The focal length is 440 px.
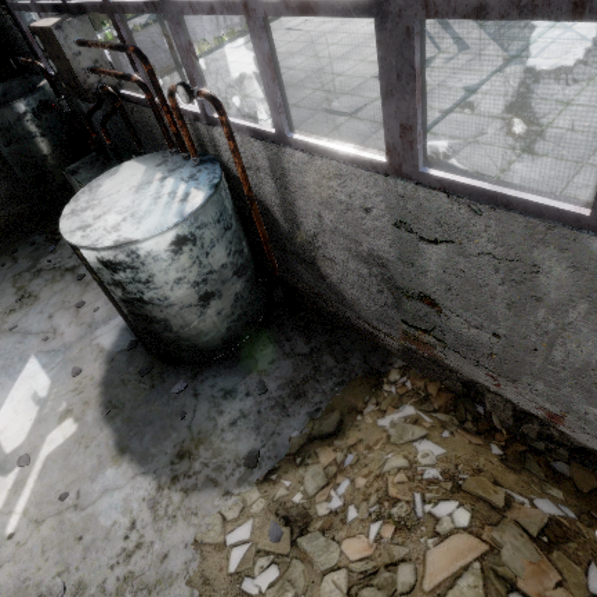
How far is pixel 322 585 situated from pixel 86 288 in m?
6.10

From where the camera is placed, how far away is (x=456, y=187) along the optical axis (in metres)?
3.16

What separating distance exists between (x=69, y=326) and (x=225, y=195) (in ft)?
12.4

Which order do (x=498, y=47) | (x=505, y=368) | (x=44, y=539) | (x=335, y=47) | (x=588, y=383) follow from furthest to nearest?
(x=335, y=47) > (x=498, y=47) > (x=44, y=539) > (x=505, y=368) > (x=588, y=383)

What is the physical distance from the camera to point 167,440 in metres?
5.35

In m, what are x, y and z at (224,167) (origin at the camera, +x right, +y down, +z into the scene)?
(-0.93, -1.65, 5.38)

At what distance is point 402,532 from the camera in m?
3.61

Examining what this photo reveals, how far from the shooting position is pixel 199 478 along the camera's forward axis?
4953 millimetres

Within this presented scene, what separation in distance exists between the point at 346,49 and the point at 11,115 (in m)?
10.1

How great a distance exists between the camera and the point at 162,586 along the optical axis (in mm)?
4340

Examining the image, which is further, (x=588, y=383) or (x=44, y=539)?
(x=44, y=539)

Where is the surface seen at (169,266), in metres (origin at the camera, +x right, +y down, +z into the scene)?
(-1.42, -0.37, 4.80)

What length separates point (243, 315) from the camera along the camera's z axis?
5.92 meters

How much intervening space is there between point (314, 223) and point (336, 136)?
577cm

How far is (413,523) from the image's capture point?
3.62 m

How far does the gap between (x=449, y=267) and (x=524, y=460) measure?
2.10 metres

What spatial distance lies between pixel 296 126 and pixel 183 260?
6908 mm

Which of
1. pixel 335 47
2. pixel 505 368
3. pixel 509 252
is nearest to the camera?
pixel 509 252

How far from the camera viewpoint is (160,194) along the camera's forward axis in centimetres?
501

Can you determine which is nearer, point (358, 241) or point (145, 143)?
point (358, 241)

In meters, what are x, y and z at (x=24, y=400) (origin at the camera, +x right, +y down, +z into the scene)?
(-3.82, 1.38, 6.24)

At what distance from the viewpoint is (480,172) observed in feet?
25.2
